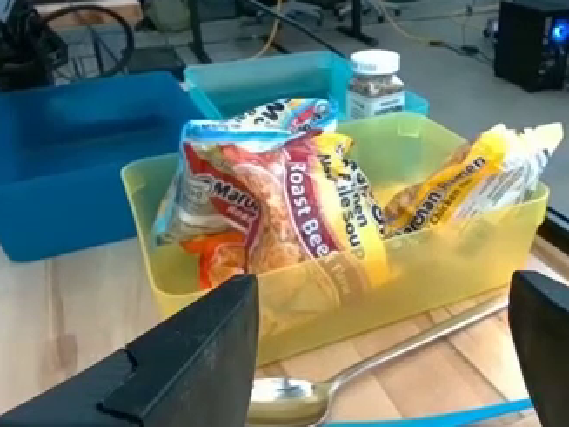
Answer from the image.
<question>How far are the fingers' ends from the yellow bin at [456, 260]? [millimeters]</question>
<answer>248 millimeters</answer>
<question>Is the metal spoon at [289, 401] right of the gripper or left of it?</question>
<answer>Left</answer>
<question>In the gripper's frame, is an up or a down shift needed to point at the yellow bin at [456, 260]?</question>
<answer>Down</answer>
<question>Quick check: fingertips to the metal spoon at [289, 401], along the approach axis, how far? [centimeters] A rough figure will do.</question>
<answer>14 centimeters</answer>
